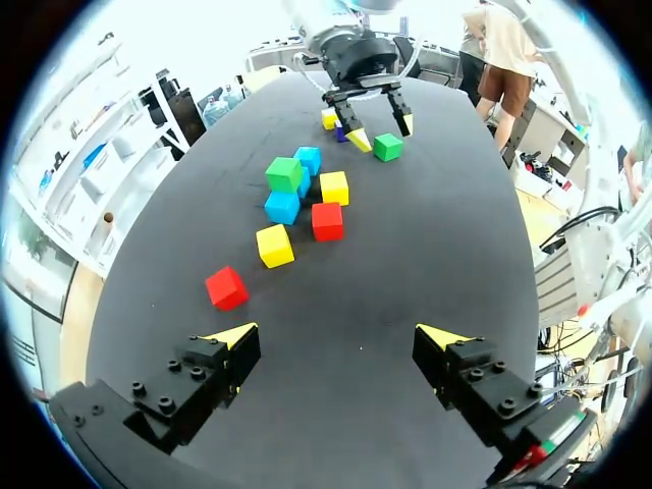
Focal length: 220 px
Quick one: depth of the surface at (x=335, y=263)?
225 mm
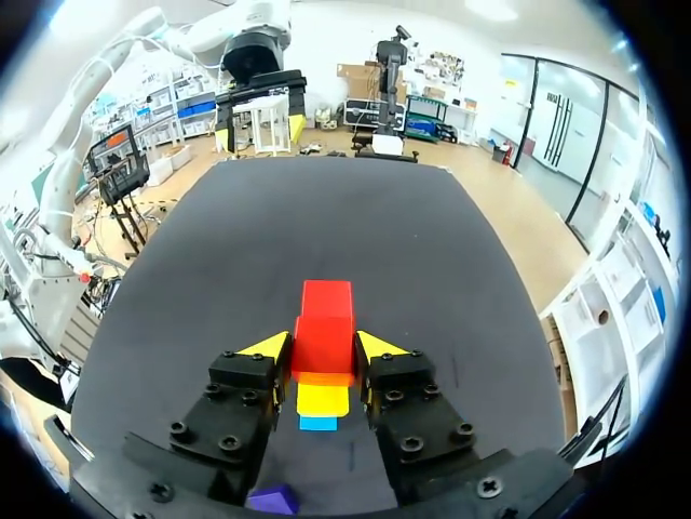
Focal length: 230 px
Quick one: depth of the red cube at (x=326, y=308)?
117 mm
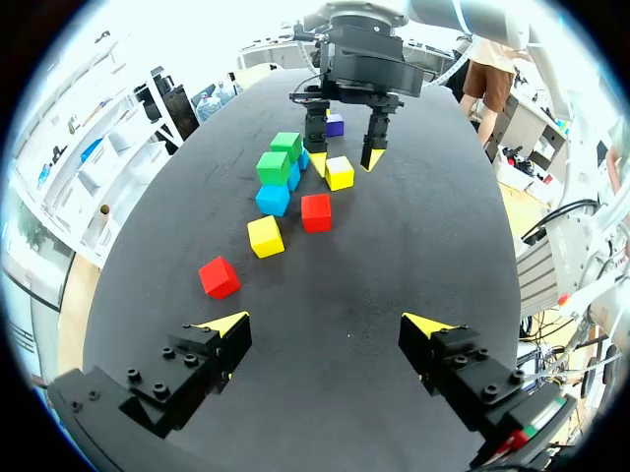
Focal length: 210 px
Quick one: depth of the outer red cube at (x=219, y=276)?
187 mm
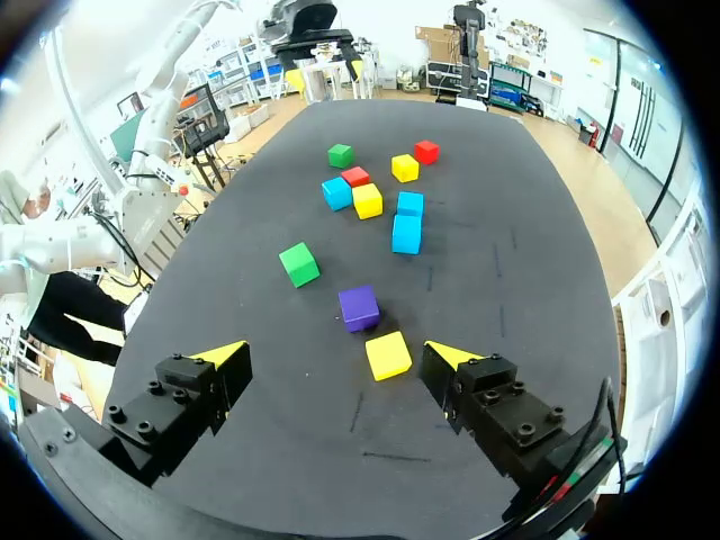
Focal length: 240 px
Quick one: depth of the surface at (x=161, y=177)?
456 mm
